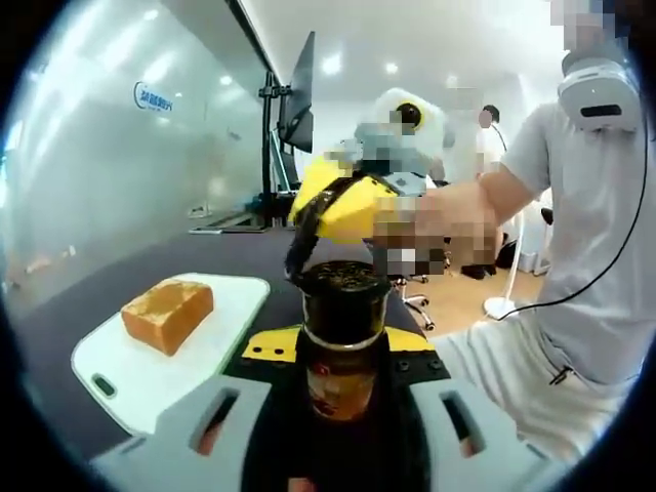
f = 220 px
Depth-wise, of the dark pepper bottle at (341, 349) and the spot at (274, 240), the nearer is the dark pepper bottle at (341, 349).
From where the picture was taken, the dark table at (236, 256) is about 43 centimetres away.
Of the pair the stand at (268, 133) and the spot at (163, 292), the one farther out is the stand at (268, 133).
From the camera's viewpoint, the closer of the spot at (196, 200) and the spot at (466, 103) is the spot at (196, 200).
